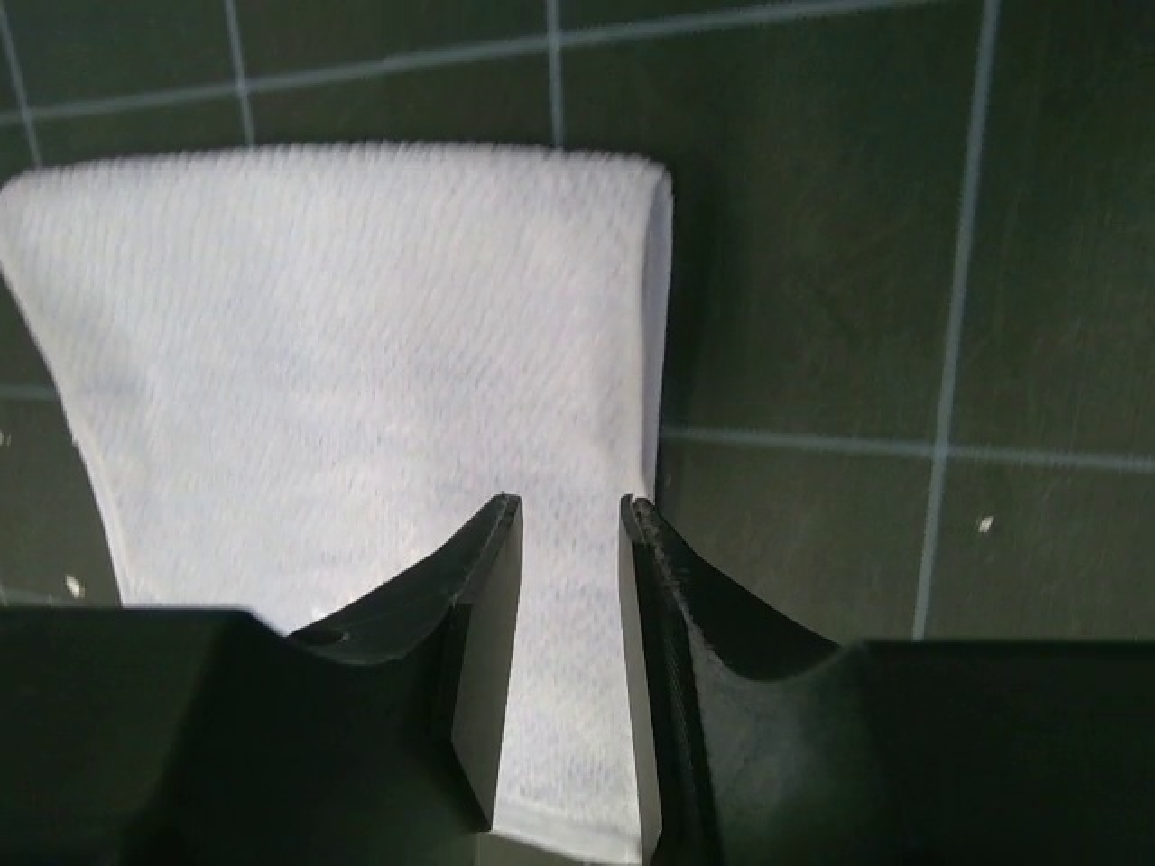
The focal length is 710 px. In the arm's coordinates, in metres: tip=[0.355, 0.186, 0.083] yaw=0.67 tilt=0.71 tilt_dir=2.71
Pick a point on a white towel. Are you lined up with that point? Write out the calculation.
White towel: at (311, 350)
Spot straight below the gripper: (651, 441)
Gap right in the image: about -0.120 m
Gap up in the image: about 0.021 m
Image right, in the arm's axes = (cos(yaw), sin(yaw)) = (cos(0.67), sin(0.67)) = (0.784, 0.621)
Image up, in the arm's axes = (-sin(yaw), cos(yaw)) = (-0.621, 0.784)
Move = gap right * image right + gap up * image up = -0.120 * (0.784, 0.621) + 0.021 * (-0.621, 0.784) = (-0.107, -0.058) m
Goal = tip + move = (0.355, 0.186) + (-0.107, -0.058) = (0.248, 0.128) m
Distance to move = sqrt((-0.107)^2 + (-0.058)^2) = 0.122 m
Lined up (within 0.02 m)? 0.122 >= 0.02, so no
